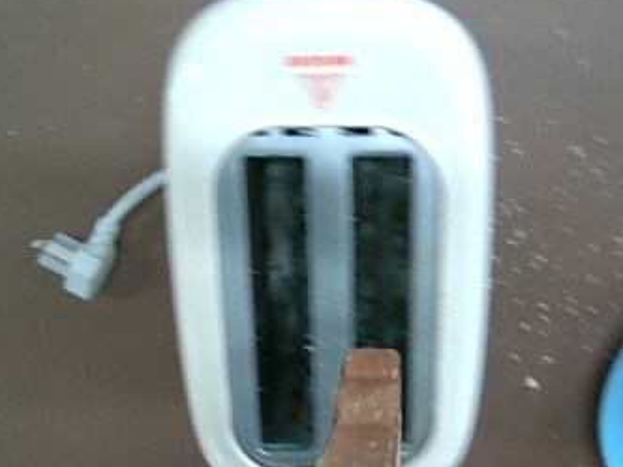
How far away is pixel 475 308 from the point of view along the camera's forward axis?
0.975 feet

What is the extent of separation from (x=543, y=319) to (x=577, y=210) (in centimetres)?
7.3

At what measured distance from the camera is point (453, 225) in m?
0.286

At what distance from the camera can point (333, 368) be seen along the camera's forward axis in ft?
1.003

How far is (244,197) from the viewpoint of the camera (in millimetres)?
293

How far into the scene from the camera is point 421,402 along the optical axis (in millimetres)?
305

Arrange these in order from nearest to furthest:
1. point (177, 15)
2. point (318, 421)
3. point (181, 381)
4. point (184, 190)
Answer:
point (184, 190)
point (318, 421)
point (177, 15)
point (181, 381)

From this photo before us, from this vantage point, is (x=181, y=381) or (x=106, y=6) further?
(x=181, y=381)

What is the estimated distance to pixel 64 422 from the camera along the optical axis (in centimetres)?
49.5

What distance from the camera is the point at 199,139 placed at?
28.5 centimetres

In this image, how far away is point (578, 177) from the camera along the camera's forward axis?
439 millimetres

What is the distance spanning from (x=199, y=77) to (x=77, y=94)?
193 mm

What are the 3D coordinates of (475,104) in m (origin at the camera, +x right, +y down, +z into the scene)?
(0.063, -0.049, 0.280)

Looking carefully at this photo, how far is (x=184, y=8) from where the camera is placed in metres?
0.433

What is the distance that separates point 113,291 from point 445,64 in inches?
11.06

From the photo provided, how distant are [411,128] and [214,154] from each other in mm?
75

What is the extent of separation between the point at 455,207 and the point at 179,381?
0.877ft

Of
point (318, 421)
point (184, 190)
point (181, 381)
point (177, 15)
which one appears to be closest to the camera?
point (184, 190)

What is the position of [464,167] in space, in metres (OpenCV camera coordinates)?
(0.059, -0.025, 0.282)

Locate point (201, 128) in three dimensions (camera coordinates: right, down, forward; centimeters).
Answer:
(-4.0, -3.8, 28.4)

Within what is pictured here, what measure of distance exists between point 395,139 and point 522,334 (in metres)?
0.230

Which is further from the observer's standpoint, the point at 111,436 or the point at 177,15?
the point at 111,436
